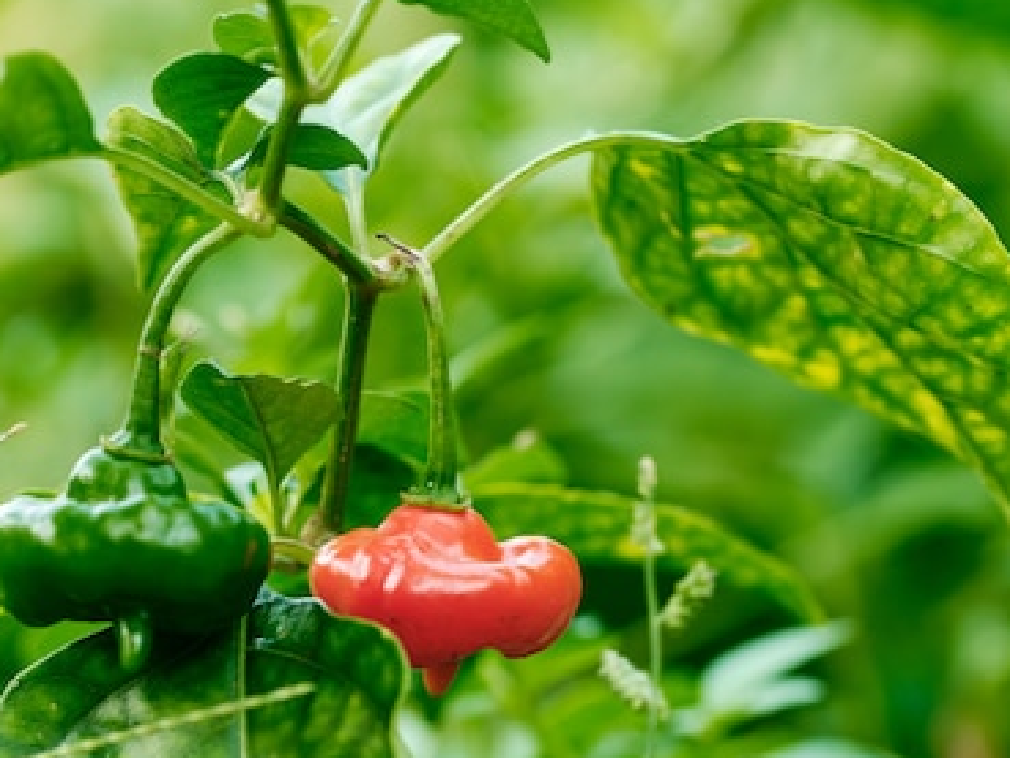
[request] I need the actual distance from the green leaf seen at column 863, row 302 to the red pepper seen at column 450, row 586, not the on-screen one. (Unit: cm) No need to be exact.
[reply] 10
[request] How far off is the green leaf seen at column 863, row 302 from whoever took this picture? (Unit: cm) No need to be exact.
[reply] 50
[request] The spot at column 176, row 576 to the green pepper seen at column 127, row 551, how far? (Unit: cm) No need to be exact.
[reply] 1
